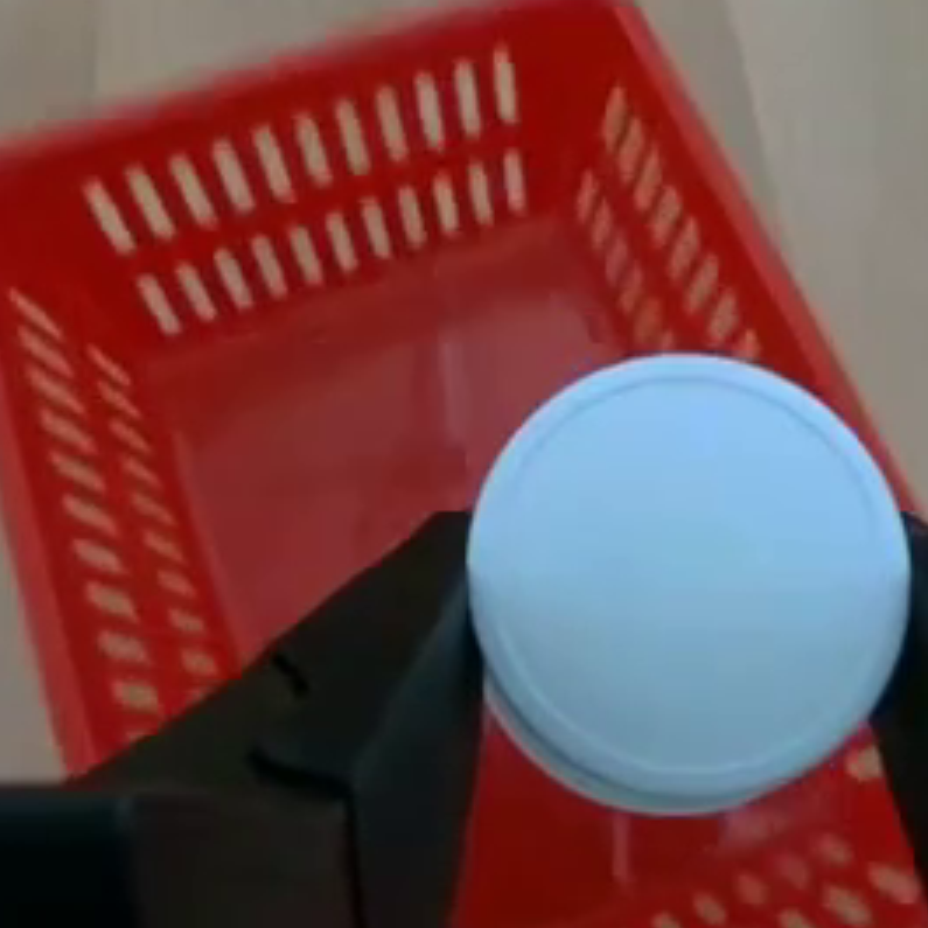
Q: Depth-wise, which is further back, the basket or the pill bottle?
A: The basket.
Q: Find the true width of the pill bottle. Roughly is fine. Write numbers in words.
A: Three centimetres.
